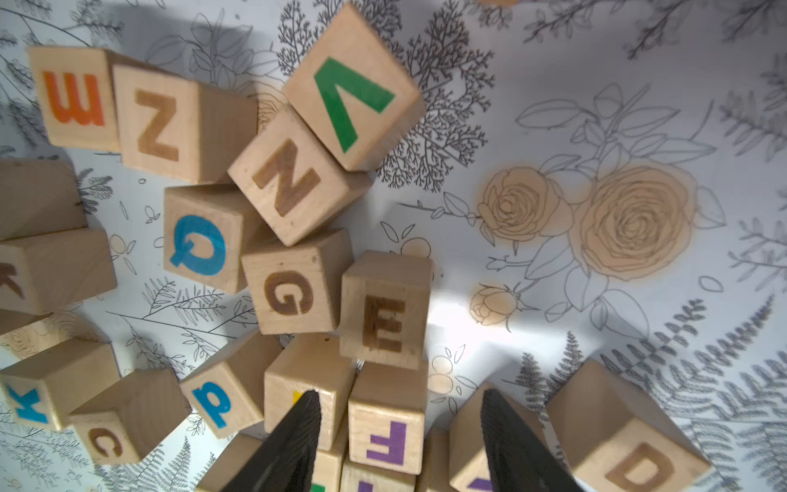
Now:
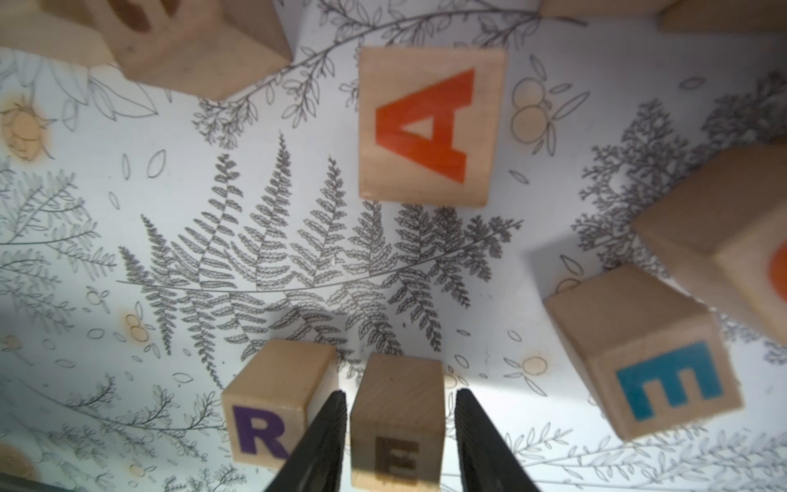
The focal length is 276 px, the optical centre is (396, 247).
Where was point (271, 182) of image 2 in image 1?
[179, 457]
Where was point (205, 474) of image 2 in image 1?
out of view
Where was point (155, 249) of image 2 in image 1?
[113, 468]
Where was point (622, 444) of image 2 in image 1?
out of view
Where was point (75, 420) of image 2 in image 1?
out of view
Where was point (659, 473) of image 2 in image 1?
out of view
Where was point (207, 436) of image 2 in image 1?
out of view
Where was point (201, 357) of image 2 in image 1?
out of view
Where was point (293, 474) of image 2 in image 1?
on the gripper
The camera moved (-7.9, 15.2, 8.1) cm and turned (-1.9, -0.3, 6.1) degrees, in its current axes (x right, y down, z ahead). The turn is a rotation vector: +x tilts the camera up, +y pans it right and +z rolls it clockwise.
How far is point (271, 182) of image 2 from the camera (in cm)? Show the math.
Match in image 1: (179, 457)
Lens distortion: small, but non-square pixels can throw off triangulation
Estimated depth ≈ 9.7 cm
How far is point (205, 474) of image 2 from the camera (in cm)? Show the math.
Match in image 1: out of view, so can't triangulate
Estimated depth ≈ 15.0 cm
